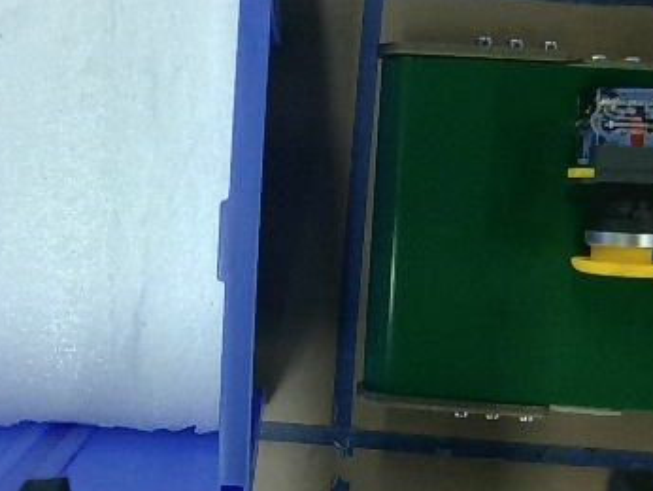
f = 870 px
The photo places the surface at column 510, row 210 at a depth of 38 cm.
Looking through the camera, the surface at column 397, row 16 is about 44 cm away.
The actual distance between the surface at column 331, row 238 and the surface at column 402, row 412 is close to 10 cm.
The surface at column 331, row 238 is at a depth of 45 cm.
Measured from the camera, the surface at column 595, row 463 is 47 cm away.
A string stretched from the surface at column 595, row 463 to the surface at column 397, row 16 would measure 25 cm.
